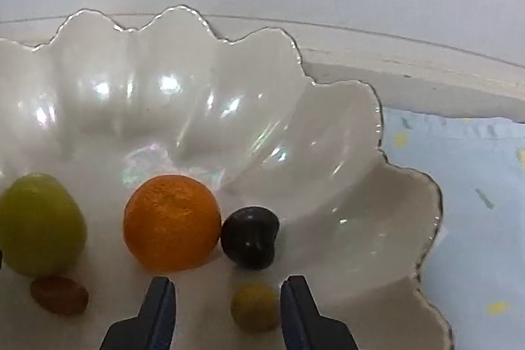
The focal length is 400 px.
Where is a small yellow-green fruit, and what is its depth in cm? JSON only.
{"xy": [254, 306], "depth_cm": 16.2}
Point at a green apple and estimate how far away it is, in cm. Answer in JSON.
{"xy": [37, 223], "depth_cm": 15.9}
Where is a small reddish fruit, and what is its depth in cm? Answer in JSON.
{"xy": [58, 294], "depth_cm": 16.3}
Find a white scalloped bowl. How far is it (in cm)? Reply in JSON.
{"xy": [158, 73], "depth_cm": 23.0}
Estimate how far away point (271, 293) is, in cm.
16.7
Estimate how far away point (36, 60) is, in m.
0.22
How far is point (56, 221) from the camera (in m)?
0.17
